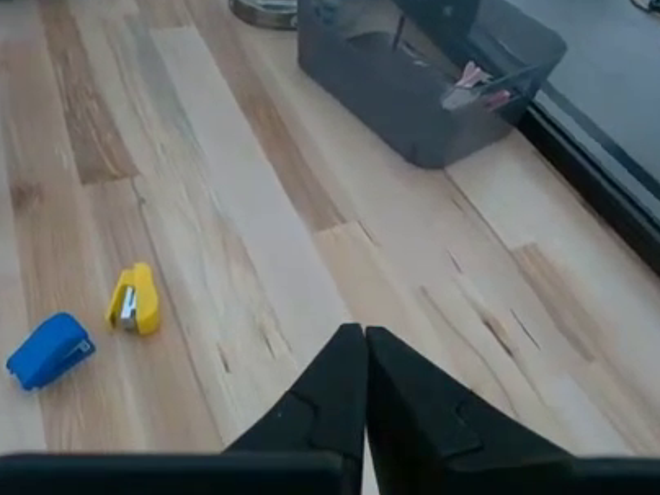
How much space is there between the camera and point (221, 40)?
49.5 cm

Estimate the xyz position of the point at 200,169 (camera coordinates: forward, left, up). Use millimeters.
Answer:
(383, 94, 57)

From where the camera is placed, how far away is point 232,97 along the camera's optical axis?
1.451 feet

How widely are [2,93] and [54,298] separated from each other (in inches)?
8.03

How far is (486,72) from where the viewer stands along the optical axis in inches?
18.71

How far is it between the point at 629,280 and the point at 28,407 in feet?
1.268

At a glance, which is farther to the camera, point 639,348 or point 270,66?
point 270,66

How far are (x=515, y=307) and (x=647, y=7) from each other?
320.5cm

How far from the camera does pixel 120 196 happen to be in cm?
35.6

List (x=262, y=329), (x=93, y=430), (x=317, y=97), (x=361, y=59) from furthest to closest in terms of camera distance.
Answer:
(x=317, y=97)
(x=361, y=59)
(x=262, y=329)
(x=93, y=430)

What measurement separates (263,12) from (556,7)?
2.713 metres

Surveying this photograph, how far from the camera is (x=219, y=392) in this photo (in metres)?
0.281

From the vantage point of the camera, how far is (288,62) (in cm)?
48.6

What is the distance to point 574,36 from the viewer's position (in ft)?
8.359

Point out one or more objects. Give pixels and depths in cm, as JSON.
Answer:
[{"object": "small blue stapler", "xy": [49, 353], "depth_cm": 25.8}]

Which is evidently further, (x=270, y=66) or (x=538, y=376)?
(x=270, y=66)

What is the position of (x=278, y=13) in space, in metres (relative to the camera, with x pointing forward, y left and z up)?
(0.510, 0.050, 0.223)

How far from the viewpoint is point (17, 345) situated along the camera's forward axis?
279 millimetres
